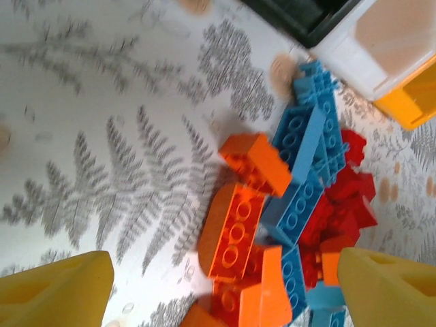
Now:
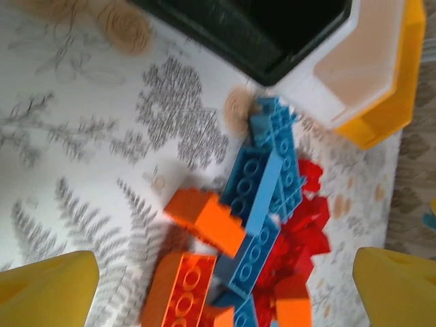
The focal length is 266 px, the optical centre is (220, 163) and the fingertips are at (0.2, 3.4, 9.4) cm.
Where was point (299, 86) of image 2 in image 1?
[340, 47]
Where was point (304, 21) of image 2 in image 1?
out of view
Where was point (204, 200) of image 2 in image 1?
[255, 136]
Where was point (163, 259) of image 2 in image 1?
[217, 194]
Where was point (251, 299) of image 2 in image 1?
[297, 249]
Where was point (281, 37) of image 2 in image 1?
out of view
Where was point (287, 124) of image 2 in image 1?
[329, 87]
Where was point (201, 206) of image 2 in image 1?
[252, 141]
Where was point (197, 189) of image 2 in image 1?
[248, 134]
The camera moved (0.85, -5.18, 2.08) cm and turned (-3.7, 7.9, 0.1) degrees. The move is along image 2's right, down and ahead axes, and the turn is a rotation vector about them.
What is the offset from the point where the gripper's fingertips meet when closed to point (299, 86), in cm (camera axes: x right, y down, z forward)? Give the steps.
In image 1: (340, 47)
Lens distortion: small
Without the rotation = (340, 47) rotated by (3.7, -7.9, -0.1) degrees = (301, 32)
Parallax in y = 32 − 86 = -54 px
Pixels from centre = 32 − 163 = -131 px
Depth = (focal length × move down − pixels from centre × move ahead) / parallax = (266 × (-5.18) − (-131) × 2.08) / (-54) = (-1377.88 − (-272.48)) / (-54) = -1105.4 / (-54) = 20.5 cm
Right of the camera = (x − centre x) × depth / focal length = (299 − 220) × 20.5 / 266 = 6.1 cm
Down from the camera = (y − centre y) × depth / focal length = (86 − 163) × 20.5 / 266 = -5.9 cm
From the fingertips = (right, down, depth) − fingertips = (6.1, -5.9, 20.5) − (0.2, 3.4, 9.4) = (5.9, -9.3, 11.1) cm
If I closed now, would that point be between the fingertips? no
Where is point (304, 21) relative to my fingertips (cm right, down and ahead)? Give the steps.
In image 1: out of view, so can't triangulate
Depth by eye ≈ 17.0 cm
Right of the camera ≈ 5.5 cm
Down from the camera ≈ -9.2 cm
From the fingertips = (right, down, depth) − fingertips = (5.5, -9.2, 17.0) − (0.2, 3.4, 9.4) = (5.3, -12.6, 7.6) cm
If I closed now, would that point be between the fingertips? no
